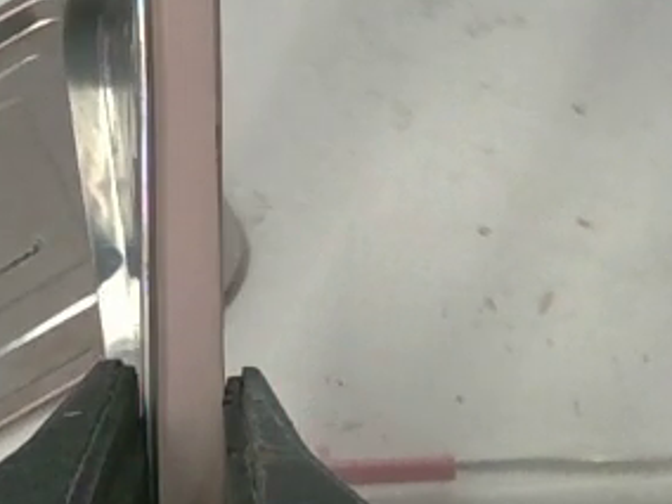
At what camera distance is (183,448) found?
0.384 feet

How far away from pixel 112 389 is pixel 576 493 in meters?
0.304

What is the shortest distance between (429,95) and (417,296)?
111 mm

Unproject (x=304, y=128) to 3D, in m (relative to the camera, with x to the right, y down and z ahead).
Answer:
(-0.017, -0.061, 0.515)

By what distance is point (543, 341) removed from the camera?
43.5cm

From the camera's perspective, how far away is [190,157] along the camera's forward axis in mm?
123

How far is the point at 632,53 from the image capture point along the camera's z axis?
0.500 metres

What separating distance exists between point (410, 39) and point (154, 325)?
0.433 m

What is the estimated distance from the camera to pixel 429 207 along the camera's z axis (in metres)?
0.479

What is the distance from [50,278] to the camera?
1.632 feet

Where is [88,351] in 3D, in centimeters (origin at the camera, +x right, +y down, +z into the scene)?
(-11.6, 4.7, 47.0)

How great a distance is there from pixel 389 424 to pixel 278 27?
0.775 ft

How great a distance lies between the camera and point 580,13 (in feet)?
1.703

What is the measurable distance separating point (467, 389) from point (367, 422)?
0.141ft

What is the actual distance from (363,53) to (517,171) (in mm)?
109

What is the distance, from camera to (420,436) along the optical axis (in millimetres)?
423

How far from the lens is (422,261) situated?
46.5cm

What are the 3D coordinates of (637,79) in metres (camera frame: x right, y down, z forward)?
(0.138, -0.080, 0.493)
